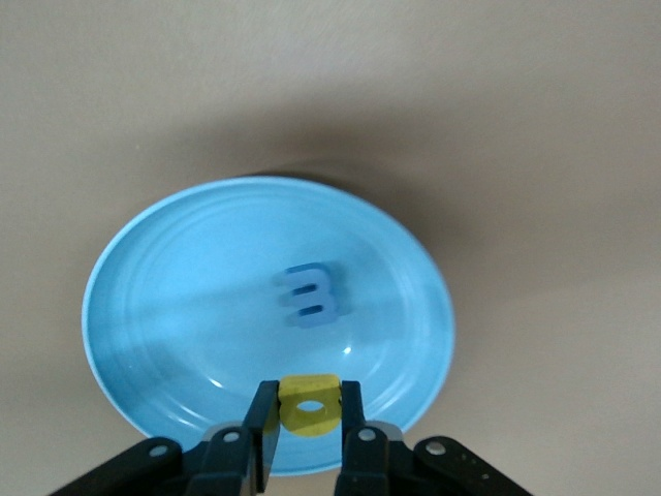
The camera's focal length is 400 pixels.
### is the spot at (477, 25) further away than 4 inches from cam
Yes.

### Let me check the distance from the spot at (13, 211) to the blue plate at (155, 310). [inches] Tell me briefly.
~3.4 inches

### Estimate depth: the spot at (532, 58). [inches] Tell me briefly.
Somewhere near 7.3 inches.

